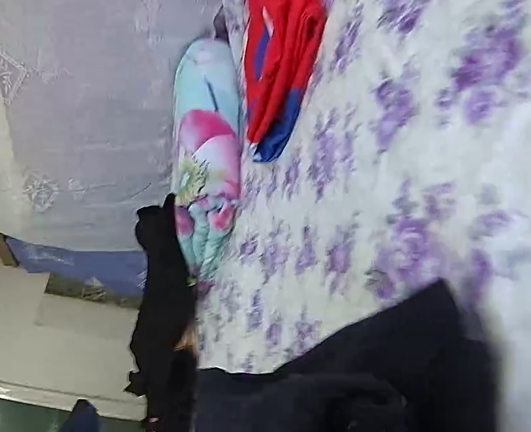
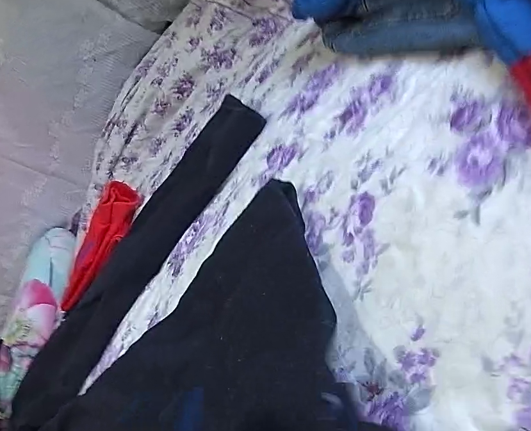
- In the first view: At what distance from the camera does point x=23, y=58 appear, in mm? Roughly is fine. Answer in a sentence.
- The z-distance from the camera to point x=23, y=58 is 819 millimeters.
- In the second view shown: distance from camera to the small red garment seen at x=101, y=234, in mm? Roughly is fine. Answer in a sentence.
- Looking through the camera, the small red garment seen at x=101, y=234 is about 620 millimeters away.
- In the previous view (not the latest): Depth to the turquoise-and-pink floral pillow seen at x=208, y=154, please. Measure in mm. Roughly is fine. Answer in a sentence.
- In camera coordinates, the turquoise-and-pink floral pillow seen at x=208, y=154 has a depth of 667 millimeters.
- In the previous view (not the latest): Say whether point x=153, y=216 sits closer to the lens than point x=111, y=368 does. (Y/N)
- Y.
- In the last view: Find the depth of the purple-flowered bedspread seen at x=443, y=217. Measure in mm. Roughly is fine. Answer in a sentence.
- The purple-flowered bedspread seen at x=443, y=217 sits 119 millimeters from the camera.
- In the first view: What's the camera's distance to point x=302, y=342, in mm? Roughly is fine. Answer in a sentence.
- From where the picture was taken, point x=302, y=342 is about 315 millimeters away.
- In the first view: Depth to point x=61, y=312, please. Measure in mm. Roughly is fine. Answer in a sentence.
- The range from the camera to point x=61, y=312 is 1941 millimeters.
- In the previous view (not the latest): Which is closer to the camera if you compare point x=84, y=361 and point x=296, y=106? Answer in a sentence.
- Of point x=84, y=361 and point x=296, y=106, the camera is closer to point x=296, y=106.
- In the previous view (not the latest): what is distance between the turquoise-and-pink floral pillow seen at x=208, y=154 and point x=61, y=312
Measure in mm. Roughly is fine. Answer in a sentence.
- The estimated distance from point x=61, y=312 to the turquoise-and-pink floral pillow seen at x=208, y=154 is 1735 millimeters.
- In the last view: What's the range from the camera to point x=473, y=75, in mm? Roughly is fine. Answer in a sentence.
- The camera is separated from point x=473, y=75 by 143 millimeters.
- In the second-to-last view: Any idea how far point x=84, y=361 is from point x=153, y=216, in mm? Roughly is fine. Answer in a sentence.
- A straight line from point x=84, y=361 to point x=153, y=216 would be 1463 millimeters long.
